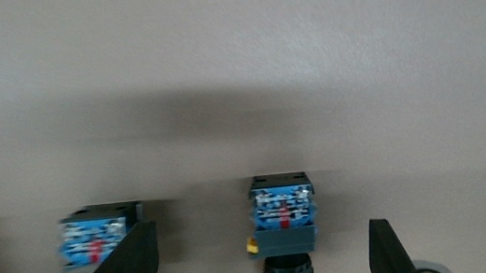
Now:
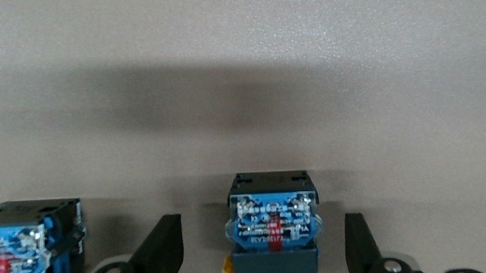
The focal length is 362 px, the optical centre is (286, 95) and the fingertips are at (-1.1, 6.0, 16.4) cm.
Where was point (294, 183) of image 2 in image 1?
[295, 179]
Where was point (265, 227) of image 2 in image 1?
[277, 211]
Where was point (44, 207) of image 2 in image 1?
[117, 207]
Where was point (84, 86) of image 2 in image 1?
[138, 115]
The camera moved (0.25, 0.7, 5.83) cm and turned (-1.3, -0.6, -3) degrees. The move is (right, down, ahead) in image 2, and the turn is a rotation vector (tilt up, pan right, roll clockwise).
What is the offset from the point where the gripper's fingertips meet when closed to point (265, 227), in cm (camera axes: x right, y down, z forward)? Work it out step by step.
Same point in image 1: (277, 211)
Lens distortion: small
With the camera's turn undone = (277, 211) rotated by (1.3, 0.6, 3) degrees = (275, 201)
Parallax in y = 201 − 227 = -26 px
Pixels from centre = 201 − 95 = 106 px
Depth = (focal length × move down − pixels from centre × move ahead) ÷ parallax = (362 × 0.7 − 106 × 5.83) ÷ (-26) = (253.4 − 617.98) ÷ (-26) = -364.58 ÷ (-26) = 14.0 cm
Right of the camera = (x − centre x) × depth ÷ focal length = (265 − 286) × 14.0 ÷ 362 = -0.8 cm
Down from the camera = (y − centre y) × depth ÷ focal length = (227 − 95) × 14.0 ÷ 362 = 5.1 cm
From the fingertips = (right, down, depth) − fingertips = (-0.8, 5.1, 14.0) − (-1.1, 6.0, 16.4) = (0.3, -0.9, -2.4) cm
Would closing now pinch that exact spot? maybe
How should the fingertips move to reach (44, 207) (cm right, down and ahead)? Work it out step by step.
Same point in image 1: (117, 207)
Lens distortion: small
With the camera's turn undone = (117, 207) rotated by (1.3, 0.6, 3) degrees = (117, 189)
Parallax in x = 117 − 44 = 73 px
Pixels from centre = 117 − 286 = -169 px
Depth = (focal length × move right − pixels from centre × move ahead) ÷ parallax = (362 × 0.25 − (-169) × 5.83) ÷ 73 = (90.5 − (-985.27)) ÷ 73 = 1075.77 ÷ 73 = 14.7 cm
Right of the camera = (x − centre x) × depth ÷ focal length = (44 − 286) × 14.7 ÷ 362 = -9.8 cm
Down from the camera = (y − centre y) × depth ÷ focal length = (207 − 95) × 14.7 ÷ 362 = 4.5 cm
From the fingertips = (right, down, depth) − fingertips = (-9.8, 4.5, 14.7) − (-1.1, 6.0, 16.4) = (-8.7, -1.5, -1.7) cm
Would closing now pinch that exact spot? no
